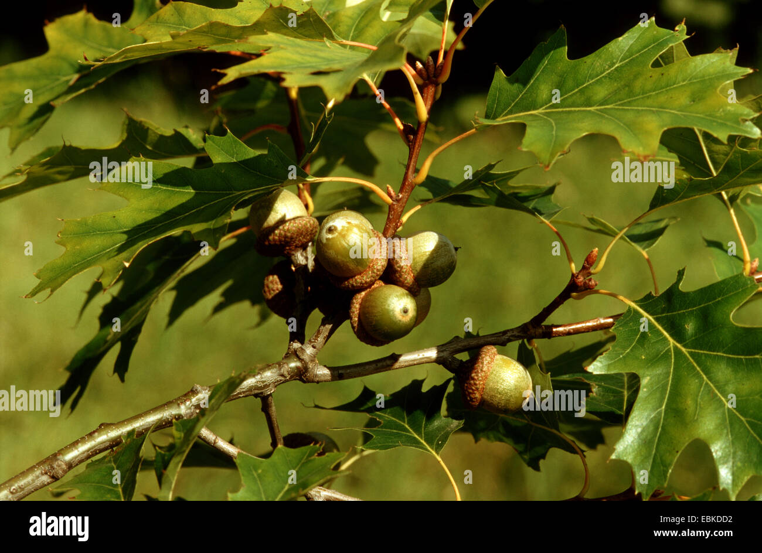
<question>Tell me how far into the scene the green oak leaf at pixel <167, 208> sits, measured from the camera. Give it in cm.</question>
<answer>approx. 29.9 cm</answer>
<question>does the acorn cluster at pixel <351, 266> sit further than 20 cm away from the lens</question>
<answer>yep</answer>
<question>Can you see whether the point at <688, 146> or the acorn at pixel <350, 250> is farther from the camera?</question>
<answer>the point at <688, 146></answer>
